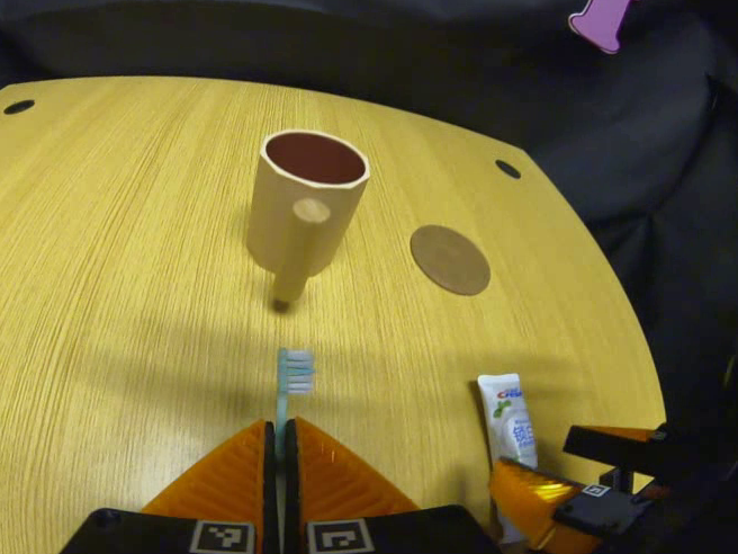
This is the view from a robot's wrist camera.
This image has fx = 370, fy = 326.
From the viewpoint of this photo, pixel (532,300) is 35.3cm away.
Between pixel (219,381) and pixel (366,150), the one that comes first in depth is pixel (219,381).
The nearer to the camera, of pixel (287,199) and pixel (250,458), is pixel (250,458).
